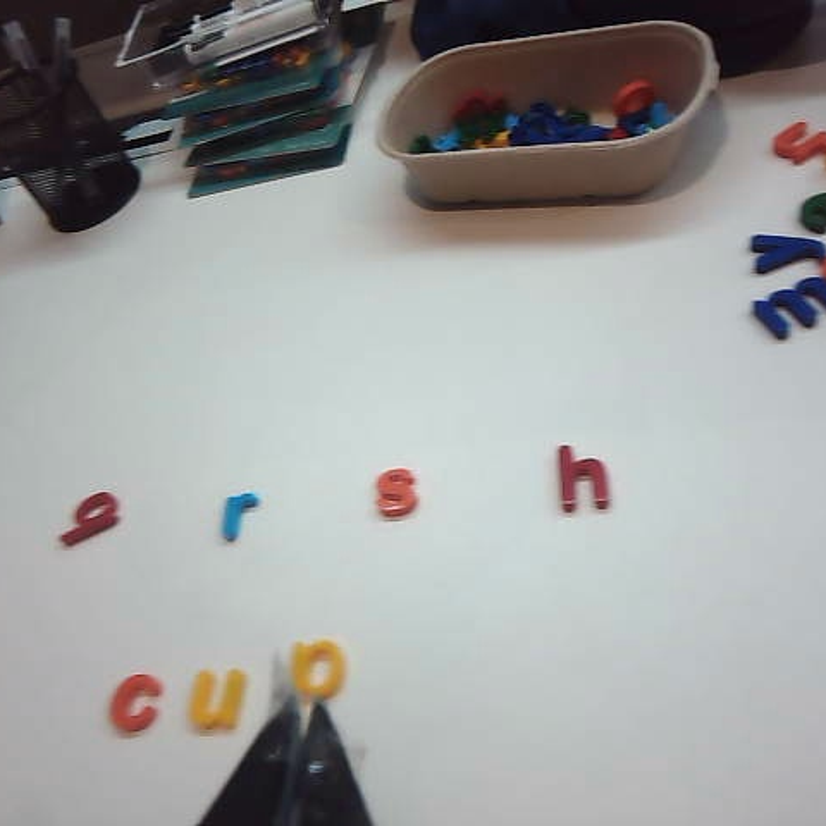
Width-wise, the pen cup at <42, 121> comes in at 8 centimeters.
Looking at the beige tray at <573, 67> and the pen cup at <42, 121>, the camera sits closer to the beige tray.
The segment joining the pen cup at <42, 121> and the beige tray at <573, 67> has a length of 37 centimeters.
